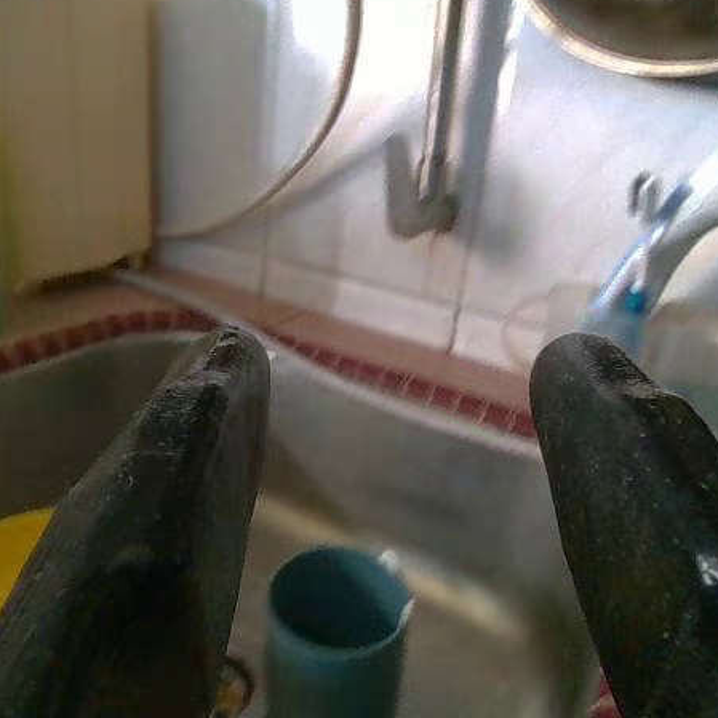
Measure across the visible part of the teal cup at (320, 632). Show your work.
Physical span ≈ 7.0 cm
Opposite edges: (267, 632), (403, 632)
Apparent span = 403 - 267 = 136 px
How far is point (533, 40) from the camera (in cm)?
42.9
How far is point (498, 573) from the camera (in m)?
0.426
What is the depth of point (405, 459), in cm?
44.6
